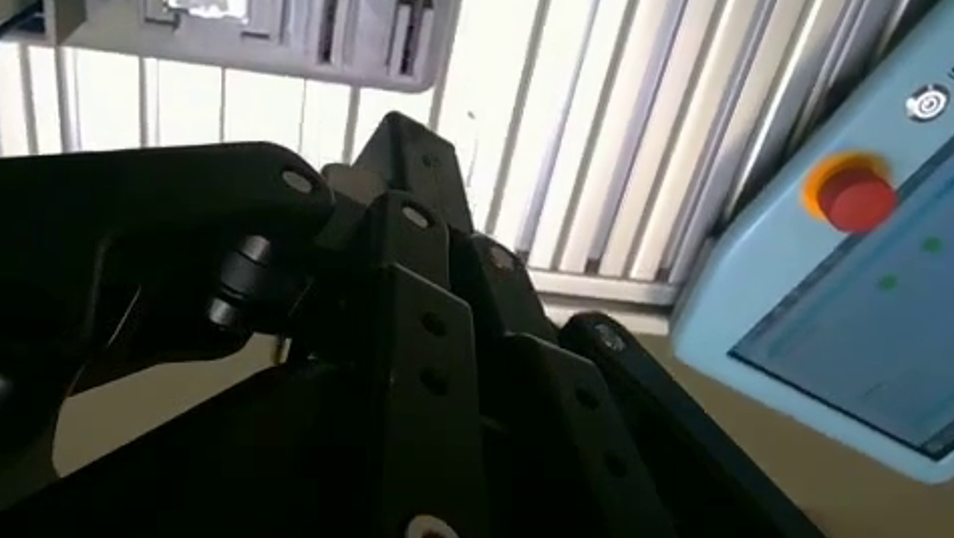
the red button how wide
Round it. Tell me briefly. Close to 3 cm.
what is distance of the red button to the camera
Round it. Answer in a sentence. It's 35 cm away.
